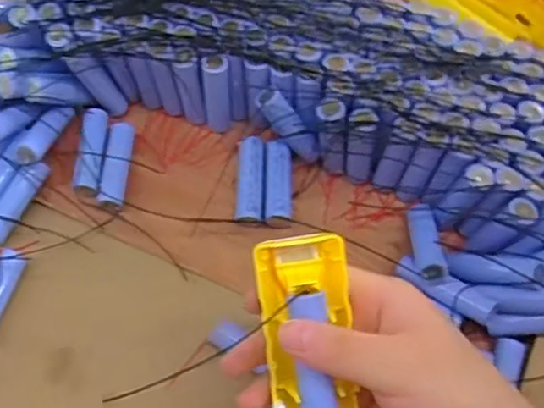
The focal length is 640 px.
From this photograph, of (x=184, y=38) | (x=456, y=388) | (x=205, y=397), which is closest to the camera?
(x=456, y=388)

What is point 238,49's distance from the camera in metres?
0.436

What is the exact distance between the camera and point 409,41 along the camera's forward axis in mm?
452

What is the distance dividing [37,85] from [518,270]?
335mm

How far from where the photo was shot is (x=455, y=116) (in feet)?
1.410

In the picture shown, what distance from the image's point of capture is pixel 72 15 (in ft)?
1.467

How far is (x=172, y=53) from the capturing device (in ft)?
1.433

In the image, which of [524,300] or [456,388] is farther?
[524,300]

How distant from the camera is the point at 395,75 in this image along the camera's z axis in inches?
17.32

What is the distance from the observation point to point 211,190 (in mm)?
464

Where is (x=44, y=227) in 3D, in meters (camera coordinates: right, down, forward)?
(-0.161, 0.016, 0.439)

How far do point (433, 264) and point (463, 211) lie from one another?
0.048 metres

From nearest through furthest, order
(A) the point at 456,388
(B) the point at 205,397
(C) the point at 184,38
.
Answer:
(A) the point at 456,388, (B) the point at 205,397, (C) the point at 184,38

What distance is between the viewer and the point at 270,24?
45.0cm

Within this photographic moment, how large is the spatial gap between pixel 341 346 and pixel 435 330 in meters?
0.047

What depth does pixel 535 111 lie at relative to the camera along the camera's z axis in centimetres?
43.6

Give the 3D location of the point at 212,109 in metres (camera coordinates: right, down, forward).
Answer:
(-0.044, -0.069, 0.473)

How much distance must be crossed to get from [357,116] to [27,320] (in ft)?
0.841

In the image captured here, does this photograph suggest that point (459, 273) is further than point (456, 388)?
Yes

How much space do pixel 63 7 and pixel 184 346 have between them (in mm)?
253

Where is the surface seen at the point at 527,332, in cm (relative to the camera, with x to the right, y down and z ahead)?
(16.1, 8.2, 41.6)

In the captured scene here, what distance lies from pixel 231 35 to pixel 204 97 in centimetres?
4.8
